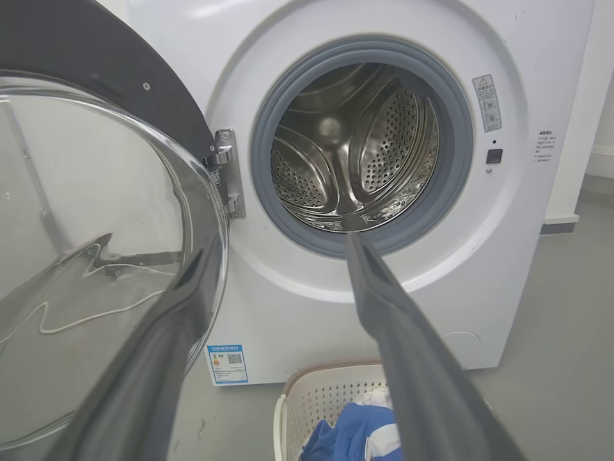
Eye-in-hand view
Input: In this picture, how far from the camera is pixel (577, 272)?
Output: 39 inches
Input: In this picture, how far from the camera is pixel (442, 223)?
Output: 21 inches
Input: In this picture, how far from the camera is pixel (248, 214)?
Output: 20 inches
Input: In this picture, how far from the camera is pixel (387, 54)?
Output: 16 inches
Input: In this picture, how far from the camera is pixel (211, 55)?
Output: 15 inches
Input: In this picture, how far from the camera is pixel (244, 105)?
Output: 17 inches
